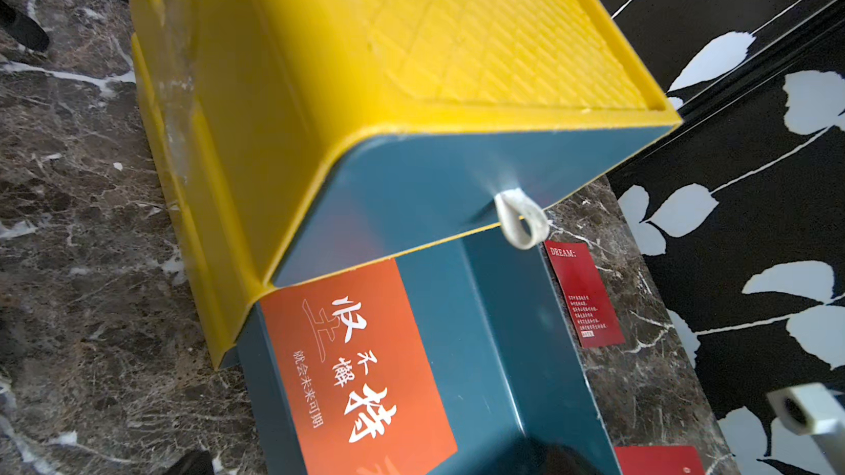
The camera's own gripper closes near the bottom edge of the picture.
- Would a 5.4 cm advance of the TCP along its approach vector fall short of the big-lettered orange postcard seen at (355, 374)? Format: JSON
- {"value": true}
- On which side, left or right, of the fingers is the big-lettered orange postcard seen at (355, 374)? Format: JSON
- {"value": "left"}
